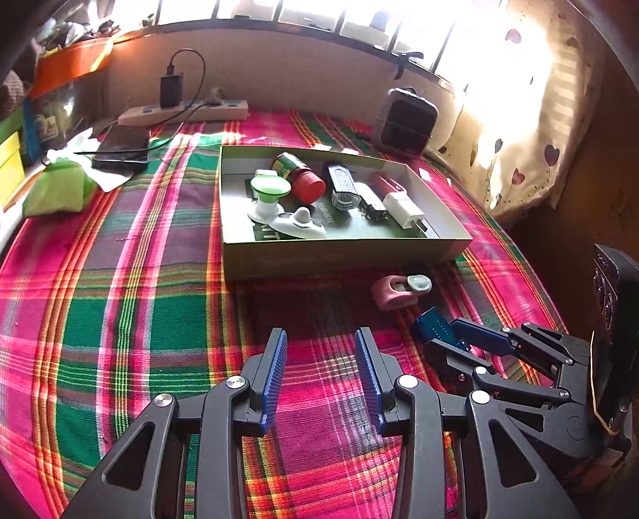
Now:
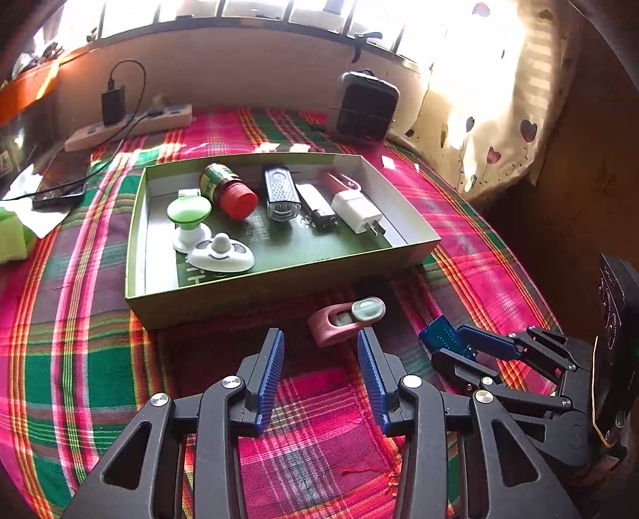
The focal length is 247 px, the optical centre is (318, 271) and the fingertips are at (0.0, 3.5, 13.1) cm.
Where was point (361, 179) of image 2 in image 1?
[406, 185]
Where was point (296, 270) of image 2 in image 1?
[364, 243]
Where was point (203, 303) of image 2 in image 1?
[289, 260]
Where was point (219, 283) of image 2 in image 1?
[302, 246]
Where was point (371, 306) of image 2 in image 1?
[421, 280]
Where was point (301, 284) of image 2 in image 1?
[366, 257]
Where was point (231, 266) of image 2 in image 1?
[311, 234]
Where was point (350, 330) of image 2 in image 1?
[407, 297]
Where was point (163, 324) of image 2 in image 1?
[244, 276]
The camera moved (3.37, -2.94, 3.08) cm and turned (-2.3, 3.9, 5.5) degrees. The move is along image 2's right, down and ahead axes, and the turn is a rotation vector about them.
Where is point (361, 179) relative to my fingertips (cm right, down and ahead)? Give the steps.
Match in image 1: (406, 185)
Lens distortion: too large to triangulate
Depth by eye ≈ 28.3 cm
Right of the camera ≈ 5.2 cm
Down from the camera ≈ -11.2 cm
From the fingertips = (right, down, depth) - fingertips = (5.2, -11.2, 28.3) - (0.0, 3.5, 13.1) = (5.2, -14.7, 15.2) cm
Between the fingers? no
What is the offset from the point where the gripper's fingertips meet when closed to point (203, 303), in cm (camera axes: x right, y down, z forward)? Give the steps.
Match in image 1: (289, 260)
Lens distortion: too large to triangulate
Depth by eye ≈ 12.7 cm
Right of the camera ≈ -6.5 cm
Down from the camera ≈ 1.8 cm
From the fingertips = (right, down, depth) - fingertips = (-6.5, 1.8, 12.7) - (0.0, 3.5, 13.1) = (-6.5, -1.7, -0.4) cm
Between the fingers? no
